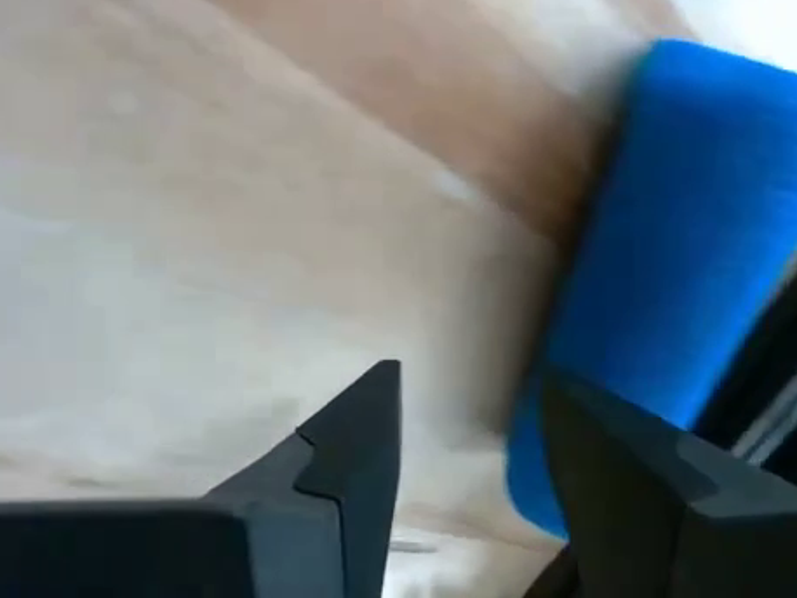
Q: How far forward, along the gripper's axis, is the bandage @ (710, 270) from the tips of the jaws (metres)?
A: 0.005 m.
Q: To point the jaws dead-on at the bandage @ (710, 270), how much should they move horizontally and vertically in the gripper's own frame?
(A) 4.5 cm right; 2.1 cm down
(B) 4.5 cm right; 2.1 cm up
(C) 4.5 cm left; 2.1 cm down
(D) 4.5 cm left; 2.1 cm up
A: B
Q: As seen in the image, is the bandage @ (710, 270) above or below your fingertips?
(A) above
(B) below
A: A
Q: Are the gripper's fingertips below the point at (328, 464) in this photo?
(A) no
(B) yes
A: A
